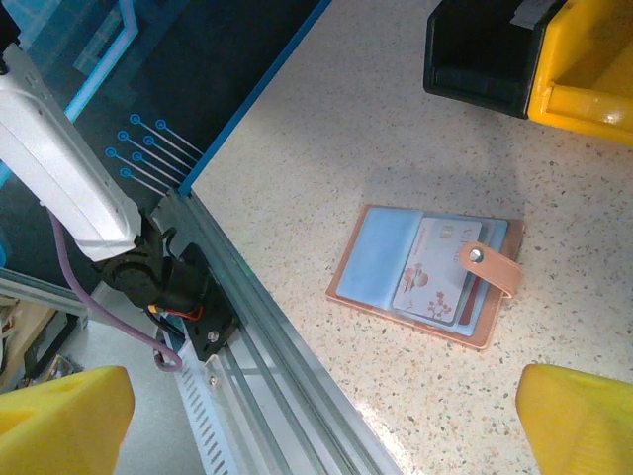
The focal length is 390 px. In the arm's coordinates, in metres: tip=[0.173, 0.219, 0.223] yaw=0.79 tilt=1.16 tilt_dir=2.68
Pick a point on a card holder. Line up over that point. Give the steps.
Card holder: pixel (374, 257)
Where the gripper would land: (530, 455)
Gap right in the picture ≈ -0.085 m
Gap up in the picture ≈ 0.167 m
Picture right, in the arm's axes = (cos(yaw), sin(yaw)) = (cos(0.79), sin(0.79)) = (0.704, 0.710)
Picture up, in the arm's axes = (-sin(yaw), cos(yaw)) = (-0.710, 0.704)
Move = gap right × picture right + gap up × picture up = -0.085 × (0.704, 0.710) + 0.167 × (-0.710, 0.704) = (-0.178, 0.057) m
New position = tip + move = (0.173, 0.219) + (-0.178, 0.057) = (-0.005, 0.276) m
Distance to move = √((-0.178)² + 0.057²) = 0.187 m
Lined up to begin with (within 0.02 m)? 0.187 ≥ 0.02, so no
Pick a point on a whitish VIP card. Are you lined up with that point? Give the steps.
Whitish VIP card: pixel (433, 276)
Where the gripper would land: (530, 455)
Gap right in the picture ≈ -0.034 m
Gap up in the picture ≈ 0.131 m
Picture right, in the arm's axes = (cos(yaw), sin(yaw)) = (cos(0.79), sin(0.79)) = (0.704, 0.710)
Picture up, in the arm's axes = (-sin(yaw), cos(yaw)) = (-0.710, 0.704)
Move = gap right × picture right + gap up × picture up = -0.034 × (0.704, 0.710) + 0.131 × (-0.710, 0.704) = (-0.117, 0.068) m
New position = tip + move = (0.173, 0.219) + (-0.117, 0.068) = (0.056, 0.287) m
Distance to move = √((-0.117)² + 0.068²) = 0.135 m
Lined up (within 0.02 m)? 0.135 ≥ 0.02, so no
